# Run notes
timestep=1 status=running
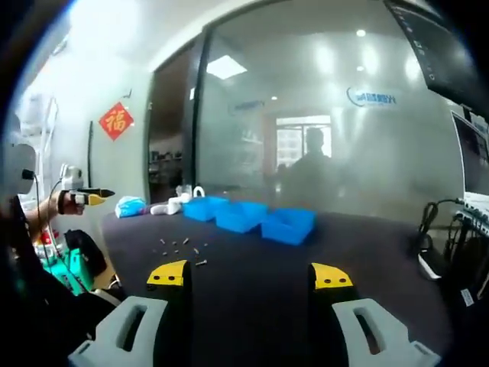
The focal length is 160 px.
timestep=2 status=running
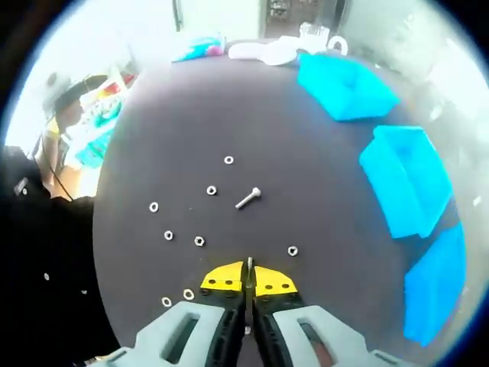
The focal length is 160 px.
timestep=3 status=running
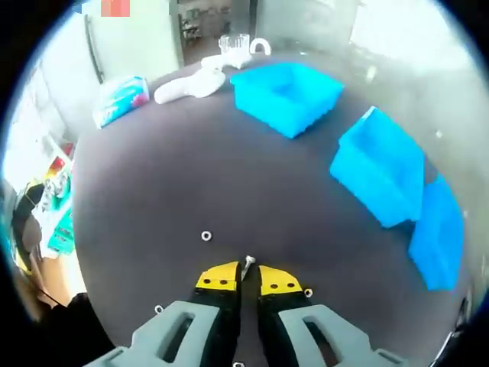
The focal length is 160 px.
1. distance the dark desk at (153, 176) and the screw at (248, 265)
Approximately 14.5 cm.
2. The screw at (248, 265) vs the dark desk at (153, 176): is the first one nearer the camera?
Yes.
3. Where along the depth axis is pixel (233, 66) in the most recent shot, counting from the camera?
Estimated at 32.0 cm.
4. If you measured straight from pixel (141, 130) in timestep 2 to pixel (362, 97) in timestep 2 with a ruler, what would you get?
About 30.6 cm, straight-line.
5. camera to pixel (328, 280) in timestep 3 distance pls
Around 12.0 cm.
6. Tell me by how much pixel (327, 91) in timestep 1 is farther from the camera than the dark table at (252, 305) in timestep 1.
Pixel (327, 91) in timestep 1 is 38.7 cm farther back.
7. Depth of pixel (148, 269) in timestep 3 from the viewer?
Somewhere near 11.6 cm.
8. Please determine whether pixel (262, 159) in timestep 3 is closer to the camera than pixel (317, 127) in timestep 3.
Yes.
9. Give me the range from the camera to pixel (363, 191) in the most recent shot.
Roughly 15.0 cm.
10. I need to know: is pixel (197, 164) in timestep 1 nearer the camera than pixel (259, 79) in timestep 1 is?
No.
